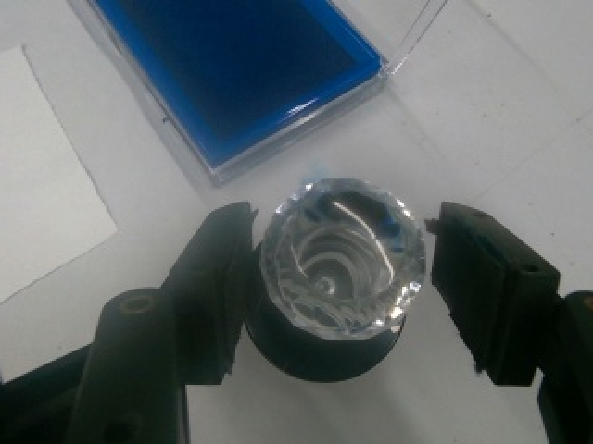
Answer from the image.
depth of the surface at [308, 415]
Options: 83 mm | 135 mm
135 mm
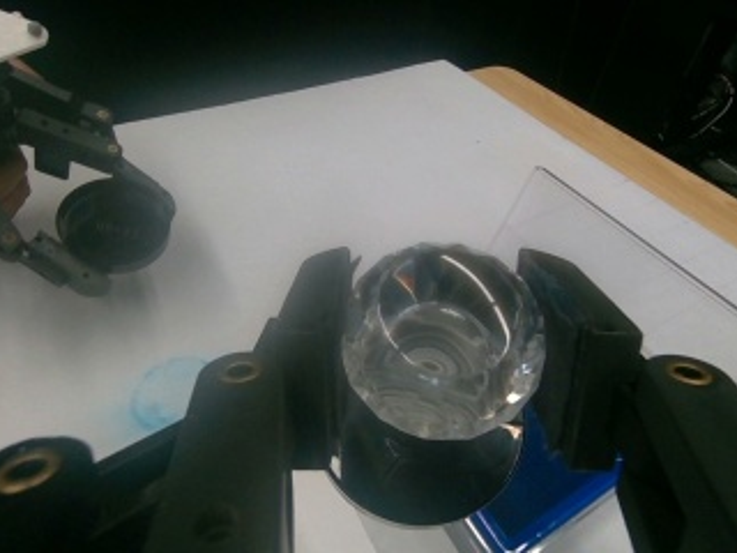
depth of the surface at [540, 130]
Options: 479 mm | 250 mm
479 mm
